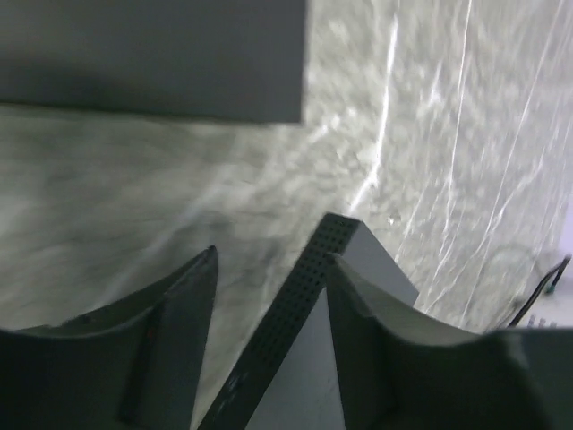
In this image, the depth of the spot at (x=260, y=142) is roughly 0.16 meters.
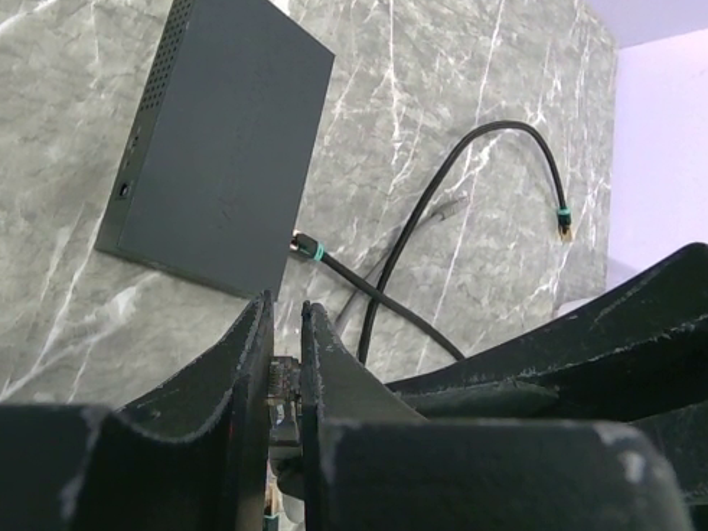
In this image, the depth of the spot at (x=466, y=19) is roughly 0.51 meters.
